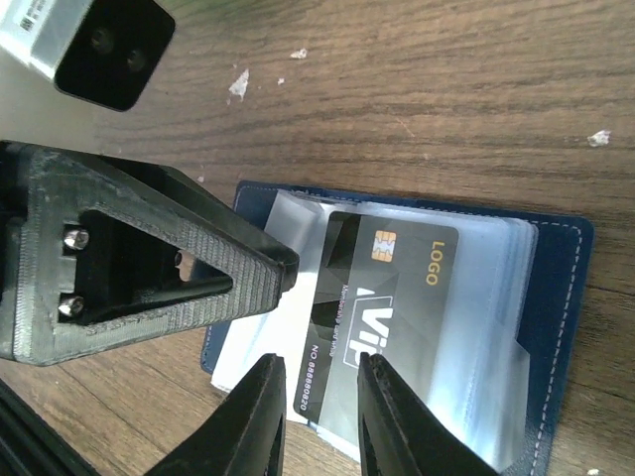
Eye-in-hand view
[INFO] depth difference (point [345, 281] farther than the holder at [561, 297]): 3.4 centimetres.
[INFO] 3D distance between the holder at [561, 297] and point [118, 228]: 14.7 centimetres.
[INFO] point [48, 444] or point [336, 415] farther away: Point [48, 444].
[INFO] point [118, 228] camera depth: 13.4 centimetres.
[INFO] 3D dist point [189, 89] to point [108, 423]: 22.5 centimetres.
[INFO] depth at point [108, 423]: 25.2 centimetres.
[INFO] farther of point [189, 89] and point [434, 283]: Point [189, 89].
[INFO] Distance (point [434, 283], point [345, 281]): 3.5 centimetres.
